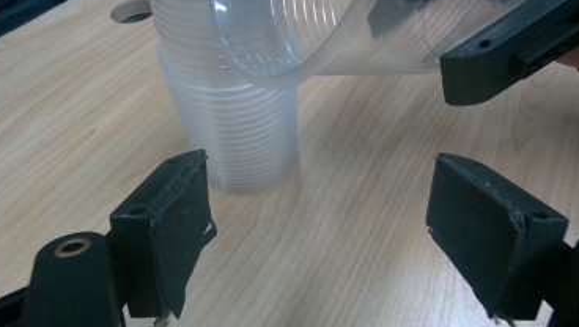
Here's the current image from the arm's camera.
Of the spot at (199, 220) and the spot at (162, 46), nearest the camera position is the spot at (199, 220).
Taking depth into account, the spot at (553, 139) and the spot at (79, 200) are 13 inches apart.
In this image, the depth of the spot at (535, 62) is roughly 4 inches.
Relative to the camera, the spot at (79, 200) sits at a depth of 9 inches.
